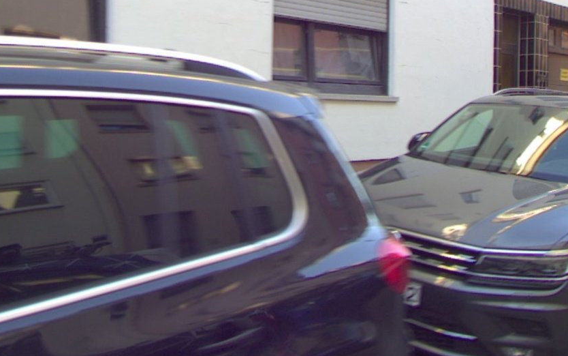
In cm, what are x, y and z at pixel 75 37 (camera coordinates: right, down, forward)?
(-53, -34, 167)

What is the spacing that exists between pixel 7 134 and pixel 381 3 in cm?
740

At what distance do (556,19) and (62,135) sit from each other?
11794 millimetres

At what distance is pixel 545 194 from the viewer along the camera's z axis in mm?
3910

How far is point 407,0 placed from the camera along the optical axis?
28.0 ft

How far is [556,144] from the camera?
22.0ft

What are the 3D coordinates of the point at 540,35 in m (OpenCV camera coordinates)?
(4.08, -2.22, 11.02)

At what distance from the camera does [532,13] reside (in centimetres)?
1107

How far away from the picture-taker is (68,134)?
1550mm

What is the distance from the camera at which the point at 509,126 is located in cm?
599

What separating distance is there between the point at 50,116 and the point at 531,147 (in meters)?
5.12

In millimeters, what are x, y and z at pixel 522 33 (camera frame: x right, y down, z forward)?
(3849, -2273, 11140)

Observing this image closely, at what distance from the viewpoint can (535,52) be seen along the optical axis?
1107 centimetres

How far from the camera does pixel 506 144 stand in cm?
596

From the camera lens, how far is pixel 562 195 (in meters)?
3.88
